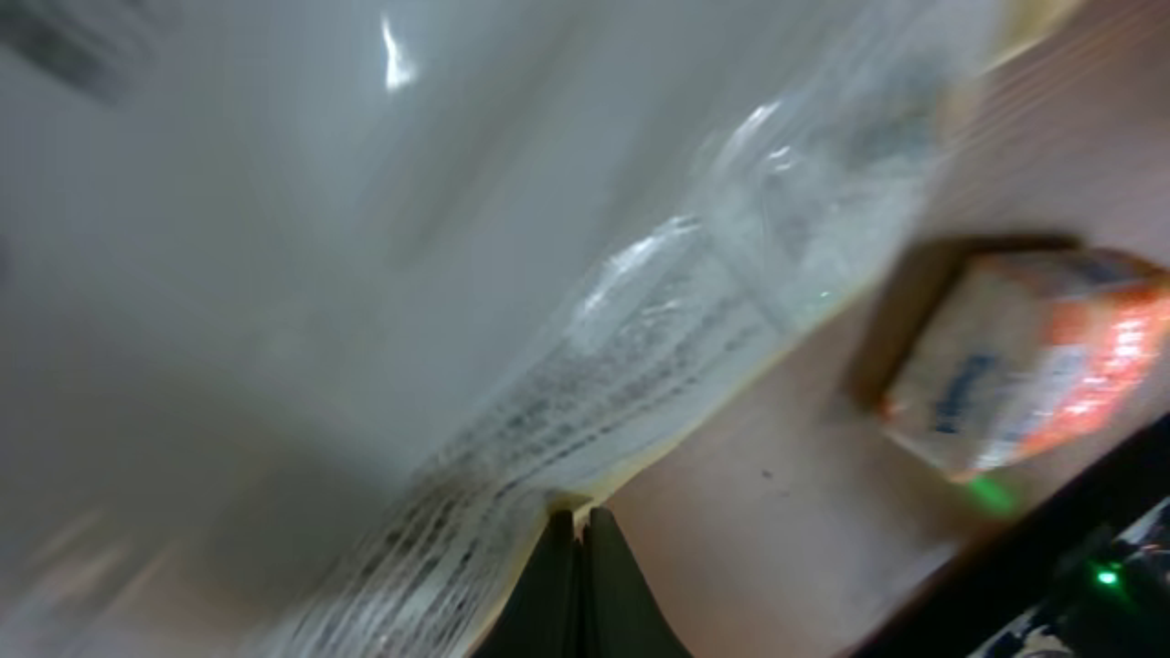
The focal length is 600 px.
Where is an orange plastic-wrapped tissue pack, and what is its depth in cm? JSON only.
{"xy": [1037, 348], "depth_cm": 13.1}
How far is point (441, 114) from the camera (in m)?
0.071
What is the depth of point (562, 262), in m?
0.090
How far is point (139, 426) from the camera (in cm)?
7.4
